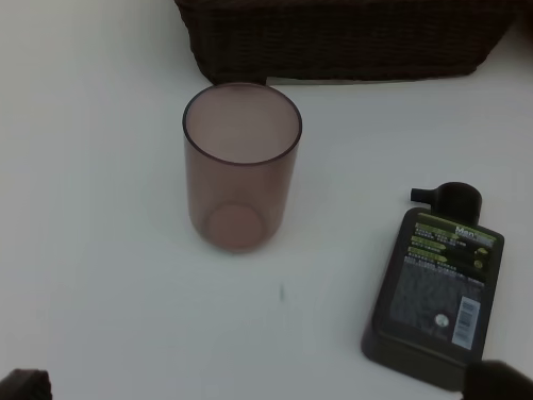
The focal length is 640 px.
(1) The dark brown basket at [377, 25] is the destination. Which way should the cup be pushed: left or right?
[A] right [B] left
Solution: A
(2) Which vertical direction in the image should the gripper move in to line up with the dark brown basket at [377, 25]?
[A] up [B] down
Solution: A
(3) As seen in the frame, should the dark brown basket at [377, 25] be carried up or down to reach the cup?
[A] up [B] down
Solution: B
